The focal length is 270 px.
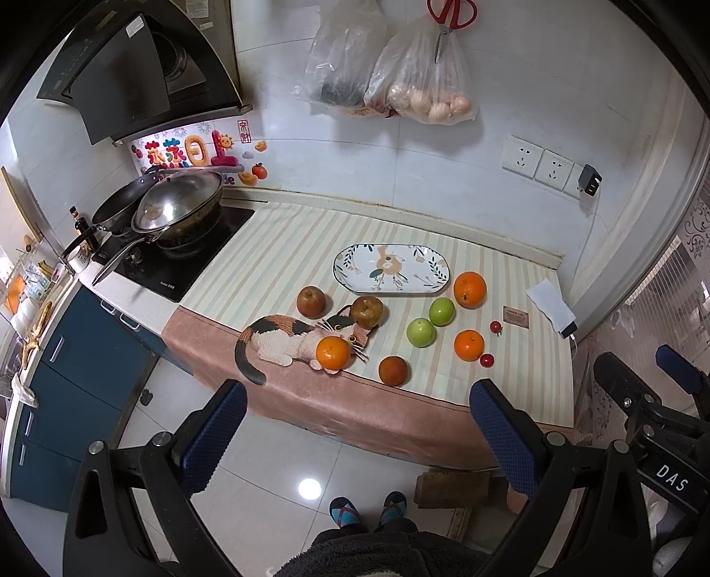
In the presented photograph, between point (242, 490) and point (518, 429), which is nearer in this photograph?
point (518, 429)

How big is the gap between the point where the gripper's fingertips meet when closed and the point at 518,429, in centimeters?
8.0

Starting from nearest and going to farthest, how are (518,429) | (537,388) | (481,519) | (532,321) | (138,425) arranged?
(518,429), (537,388), (532,321), (481,519), (138,425)

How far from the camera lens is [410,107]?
1.451ft

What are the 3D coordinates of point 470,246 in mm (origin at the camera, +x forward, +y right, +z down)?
(732, 330, -160)

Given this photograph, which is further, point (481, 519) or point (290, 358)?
point (481, 519)

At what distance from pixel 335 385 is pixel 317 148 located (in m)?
0.614

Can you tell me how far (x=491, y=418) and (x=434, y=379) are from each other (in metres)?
0.432

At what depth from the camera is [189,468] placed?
0.205 ft

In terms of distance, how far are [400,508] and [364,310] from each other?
0.949 m

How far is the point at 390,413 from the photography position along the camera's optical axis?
460 millimetres

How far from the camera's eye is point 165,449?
0.201 feet

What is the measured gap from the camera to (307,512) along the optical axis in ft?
2.978

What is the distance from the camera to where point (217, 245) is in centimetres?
73.3

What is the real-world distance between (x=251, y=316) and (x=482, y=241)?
25.86 inches

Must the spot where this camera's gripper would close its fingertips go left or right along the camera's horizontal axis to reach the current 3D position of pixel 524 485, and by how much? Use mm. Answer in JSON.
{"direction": "right", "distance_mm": 54}

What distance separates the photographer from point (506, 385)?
482 mm

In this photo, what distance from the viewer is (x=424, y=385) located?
0.492 metres

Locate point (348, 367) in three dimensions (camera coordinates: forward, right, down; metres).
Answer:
(0.515, -0.017, 0.128)

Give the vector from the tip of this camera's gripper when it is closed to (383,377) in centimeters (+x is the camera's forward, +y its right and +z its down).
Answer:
(33.9, 4.7, 10.1)

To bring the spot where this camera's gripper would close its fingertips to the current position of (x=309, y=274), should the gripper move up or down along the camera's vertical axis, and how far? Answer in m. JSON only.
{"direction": "up", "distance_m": 0.099}

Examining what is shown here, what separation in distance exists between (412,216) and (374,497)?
1.122 m

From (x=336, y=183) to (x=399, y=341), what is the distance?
0.497 meters

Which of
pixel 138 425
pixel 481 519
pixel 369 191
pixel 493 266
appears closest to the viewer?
pixel 493 266

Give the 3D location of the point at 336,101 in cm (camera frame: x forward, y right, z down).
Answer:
(44.8, -4.3, -40.9)

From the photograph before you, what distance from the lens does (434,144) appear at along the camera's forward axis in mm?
566

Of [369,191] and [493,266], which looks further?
[369,191]
